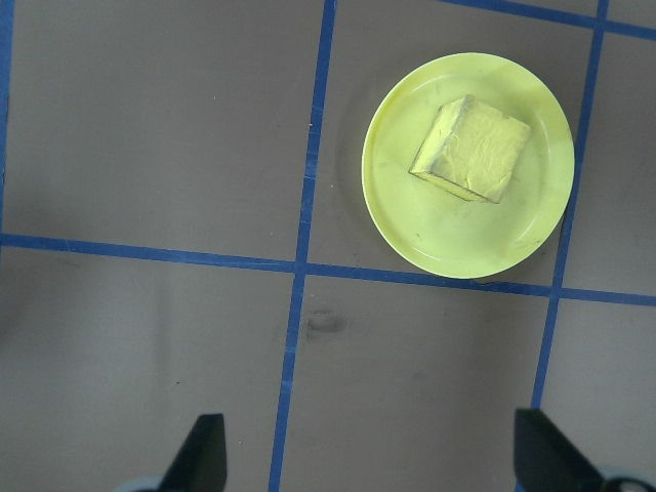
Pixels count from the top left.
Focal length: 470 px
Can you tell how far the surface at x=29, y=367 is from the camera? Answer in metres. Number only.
0.387

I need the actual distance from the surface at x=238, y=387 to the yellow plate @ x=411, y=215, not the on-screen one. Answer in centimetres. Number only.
21.1

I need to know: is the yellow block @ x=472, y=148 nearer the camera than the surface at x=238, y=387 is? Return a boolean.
True

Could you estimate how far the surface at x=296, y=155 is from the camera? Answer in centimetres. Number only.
39.1

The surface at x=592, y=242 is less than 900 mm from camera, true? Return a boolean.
True

